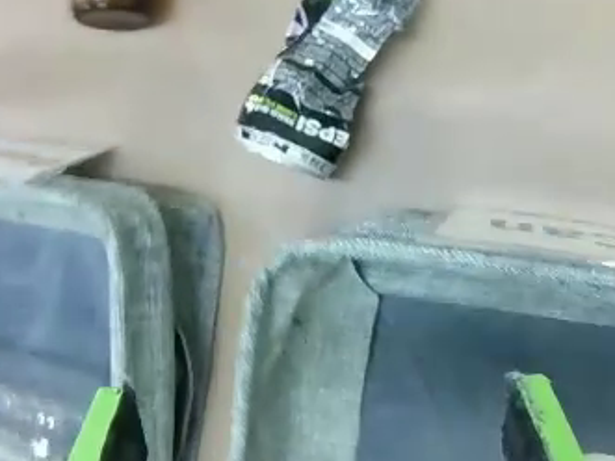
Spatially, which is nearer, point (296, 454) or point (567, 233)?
point (567, 233)

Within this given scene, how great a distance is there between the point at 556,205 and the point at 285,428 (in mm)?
189

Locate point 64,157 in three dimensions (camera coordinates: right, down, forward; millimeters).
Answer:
(-157, -47, 410)

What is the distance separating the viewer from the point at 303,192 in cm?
37.7

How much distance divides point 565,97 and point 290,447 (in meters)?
0.241

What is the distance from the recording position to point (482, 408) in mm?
338

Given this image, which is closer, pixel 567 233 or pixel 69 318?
pixel 567 233

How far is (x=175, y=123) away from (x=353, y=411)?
20.2 centimetres

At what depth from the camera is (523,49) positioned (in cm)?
33.4

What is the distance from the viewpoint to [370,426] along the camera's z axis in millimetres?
357

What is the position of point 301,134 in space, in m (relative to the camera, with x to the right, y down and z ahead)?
(-0.003, -0.047, 0.328)

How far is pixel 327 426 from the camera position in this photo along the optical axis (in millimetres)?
362

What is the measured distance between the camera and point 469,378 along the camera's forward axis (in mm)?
340

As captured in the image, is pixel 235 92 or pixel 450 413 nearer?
pixel 450 413

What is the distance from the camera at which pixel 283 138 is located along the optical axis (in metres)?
0.324

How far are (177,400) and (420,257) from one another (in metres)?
0.182

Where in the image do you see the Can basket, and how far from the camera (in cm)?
(285,376), 35.0 cm

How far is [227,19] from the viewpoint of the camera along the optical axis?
39.1 cm
